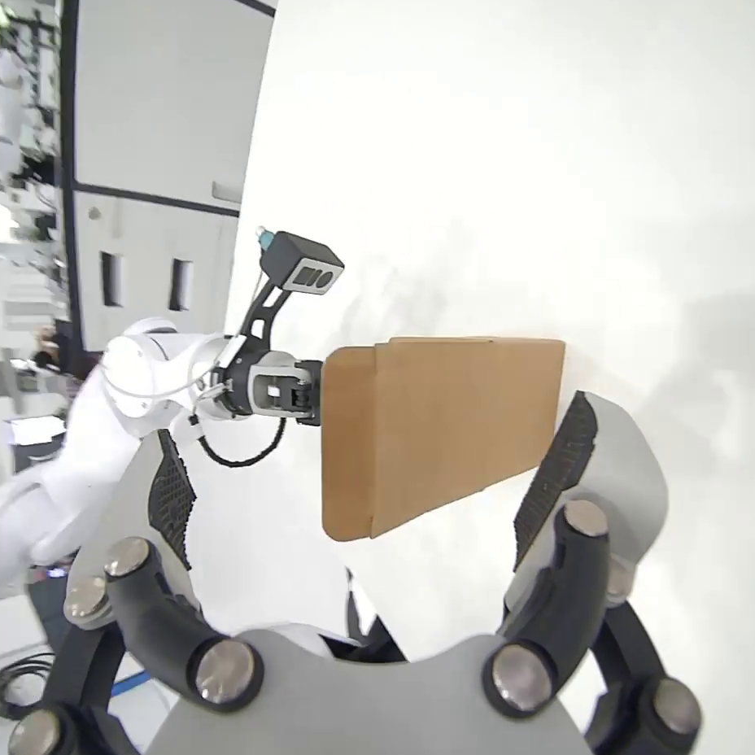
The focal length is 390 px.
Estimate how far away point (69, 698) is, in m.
0.065
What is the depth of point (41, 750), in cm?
5.6
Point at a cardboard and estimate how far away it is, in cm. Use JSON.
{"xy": [425, 423], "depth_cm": 16.8}
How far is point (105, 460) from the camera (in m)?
0.404
